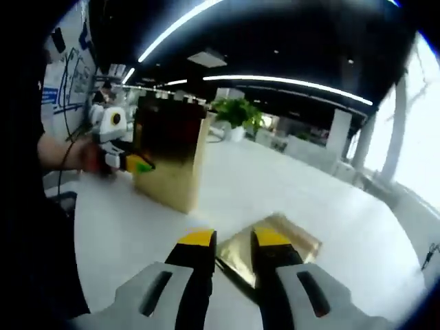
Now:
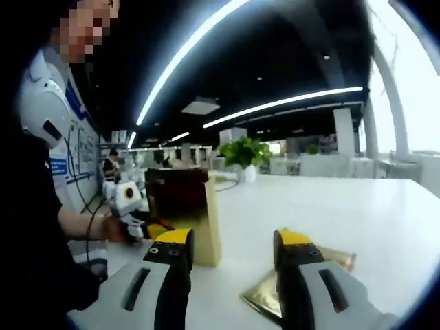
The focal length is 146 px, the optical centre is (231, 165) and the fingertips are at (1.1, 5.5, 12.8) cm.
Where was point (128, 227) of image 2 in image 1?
[106, 155]
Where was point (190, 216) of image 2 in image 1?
[175, 156]
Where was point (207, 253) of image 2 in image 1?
[182, 199]
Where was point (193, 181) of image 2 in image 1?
[190, 115]
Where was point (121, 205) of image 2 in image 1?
[104, 130]
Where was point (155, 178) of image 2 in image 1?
[150, 104]
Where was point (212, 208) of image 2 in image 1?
[200, 153]
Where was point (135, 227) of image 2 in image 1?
[114, 155]
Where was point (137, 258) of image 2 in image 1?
[109, 192]
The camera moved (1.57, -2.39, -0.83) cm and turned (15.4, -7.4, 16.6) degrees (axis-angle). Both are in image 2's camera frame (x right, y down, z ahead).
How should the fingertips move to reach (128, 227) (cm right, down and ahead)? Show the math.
In image 1: (106, 155)
Lens distortion: too large to triangulate
Depth by eye ≈ 21.0 cm
Right of the camera ≈ -19.9 cm
Down from the camera ≈ 12.1 cm
From the fingertips = (right, down, depth) - fingertips = (-19.9, 12.1, 21.0) - (1.1, 5.5, 12.8) = (-21.0, 6.6, 8.2) cm
Between the fingers? no
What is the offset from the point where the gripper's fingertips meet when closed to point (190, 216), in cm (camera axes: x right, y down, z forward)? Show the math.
In image 1: (175, 156)
Lens distortion: too large to triangulate
Depth by eye ≈ 21.1 cm
Right of the camera ≈ -6.3 cm
Down from the camera ≈ 8.1 cm
From the fingertips = (right, down, depth) - fingertips = (-6.3, 8.1, 21.1) - (1.1, 5.5, 12.8) = (-7.4, 2.6, 8.3) cm
Between the fingers? no
